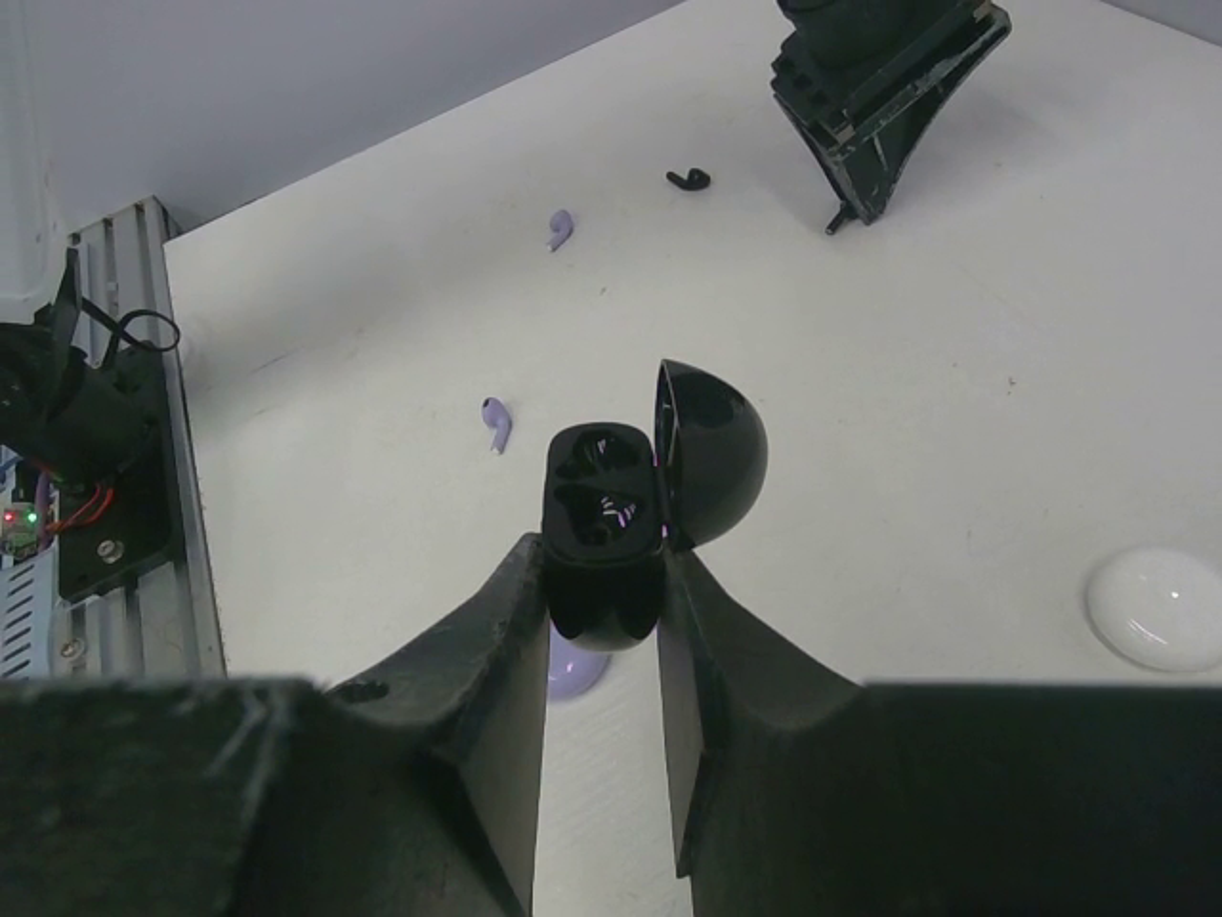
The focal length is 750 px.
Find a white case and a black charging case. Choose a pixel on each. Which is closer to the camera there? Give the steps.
White case: pixel (1156, 608), depth ~ 27.8 cm
Black charging case: pixel (608, 499), depth ~ 13.5 cm
Compare the depths: 13.5 < 27.8
Closer to the camera: black charging case
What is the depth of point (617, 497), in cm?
13.5
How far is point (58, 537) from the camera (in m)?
0.436
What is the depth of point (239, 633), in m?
0.379
